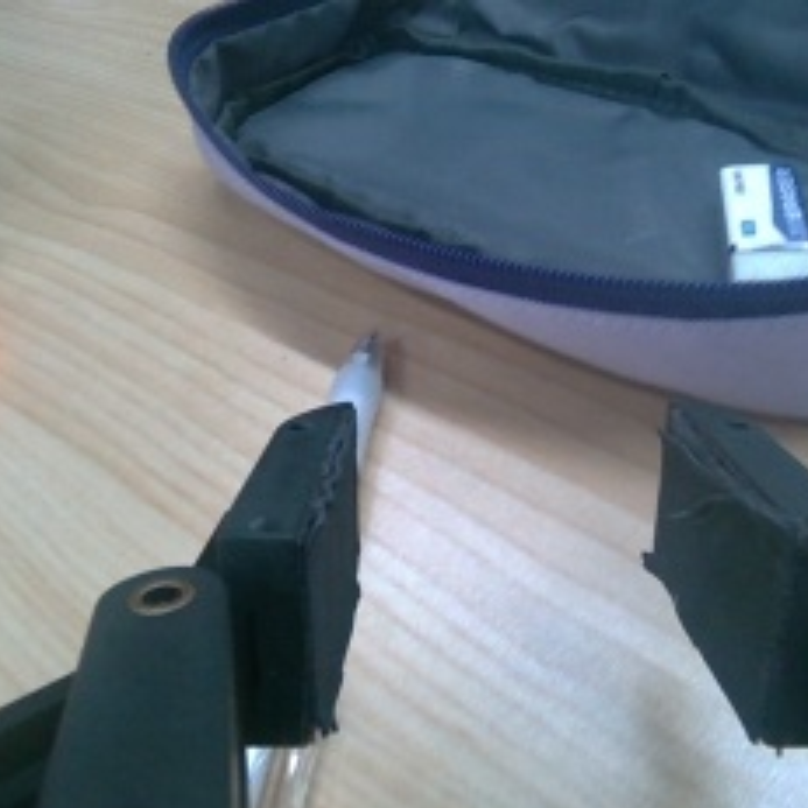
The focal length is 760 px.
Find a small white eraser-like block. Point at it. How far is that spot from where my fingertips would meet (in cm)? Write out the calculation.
Where the fingertips would meet: pixel (506, 463), depth ≈ 11.2 cm
Small white eraser-like block: pixel (771, 239), depth ≈ 16.7 cm
Ahead = object depth − fingertip depth = 16.7 − 11.2 = 5.5 cm
Right of the fingertips ≈ 6.3 cm
Down from the fingertips ≈ -4.6 cm
Distance = √(ahead² + right² + down²) = √(5.5² + 6.3² + (-4.6)²) = 9.5 cm
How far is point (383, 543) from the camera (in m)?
0.156
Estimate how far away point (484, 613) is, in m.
0.143
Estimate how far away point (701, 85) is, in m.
0.226
